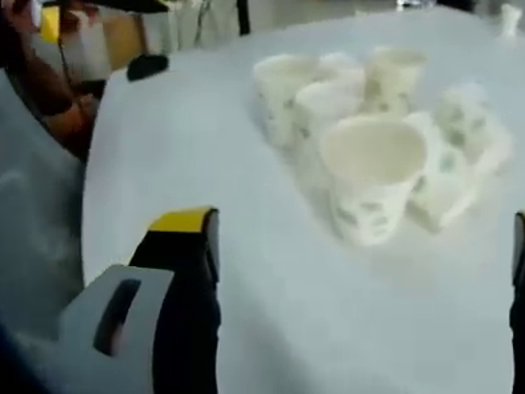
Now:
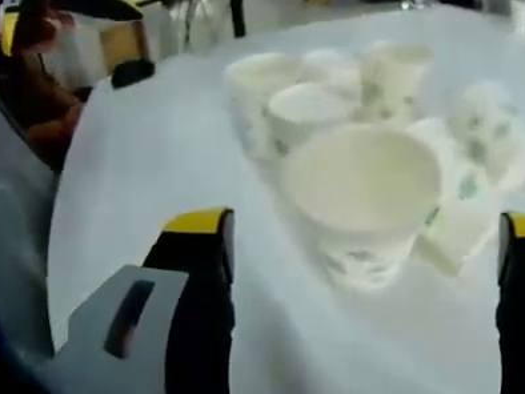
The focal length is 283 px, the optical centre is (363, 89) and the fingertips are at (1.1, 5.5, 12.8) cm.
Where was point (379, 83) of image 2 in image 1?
[379, 81]
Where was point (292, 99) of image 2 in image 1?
[313, 94]
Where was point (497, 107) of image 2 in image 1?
[476, 105]
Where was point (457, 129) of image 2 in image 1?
[441, 121]
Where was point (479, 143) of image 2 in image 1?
[459, 132]
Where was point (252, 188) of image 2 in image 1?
[273, 170]
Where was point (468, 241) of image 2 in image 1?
[447, 205]
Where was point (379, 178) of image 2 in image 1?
[381, 153]
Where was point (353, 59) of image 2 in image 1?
[358, 61]
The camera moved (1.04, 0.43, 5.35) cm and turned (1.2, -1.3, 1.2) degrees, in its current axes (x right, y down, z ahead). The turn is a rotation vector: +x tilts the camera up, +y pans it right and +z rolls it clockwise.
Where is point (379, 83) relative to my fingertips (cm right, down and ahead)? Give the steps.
Match in image 1: (379, 81)
Lens distortion: small
Without the rotation = (379, 81) rotated by (-1.2, 1.3, -1.2) degrees = (385, 87)
Parallax in x = 385 - 379 = 6 px, too small to triangulate
Estimated depth ≈ 24.9 cm
Right of the camera = (x - centre x) · depth / focal length = (379 - 363) · 24.9 / 283 = 1.4 cm
Down from the camera = (y - centre y) · depth / focal length = (83 - 89) · 24.9 / 283 = -0.5 cm
From the fingertips = (right, down, depth) - fingertips = (1.4, -0.5, 24.9) - (1.1, 5.5, 12.8) = (0.3, -6.0, 12.1) cm
Between the fingers? no
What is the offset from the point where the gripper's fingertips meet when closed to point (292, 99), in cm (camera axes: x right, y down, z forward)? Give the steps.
Match in image 1: (313, 94)
Lens distortion: small
Without the rotation = (313, 94) rotated by (-1.2, 1.3, -1.2) degrees = (320, 101)
Parallax in x = 320 - 292 = 28 px
Pixels from centre = 320 - 363 = -43 px
Depth = (focal length · move right - pixels from centre · move ahead) / parallax = (283 · 1.04 - (-43) · 5.35) / 28 = (294.32 - (-230.05)) / 28 = 524.37 / 28 = 18.7 cm
Right of the camera = (x - centre x) · depth / focal length = (292 - 363) · 18.7 / 283 = -4.7 cm
Down from the camera = (y - centre y) · depth / focal length = (99 - 89) · 18.7 / 283 = 0.7 cm
From the fingertips = (right, down, depth) - fingertips = (-4.7, 0.7, 18.7) - (1.1, 5.5, 12.8) = (-5.8, -4.8, 5.9) cm
Between the fingers? no
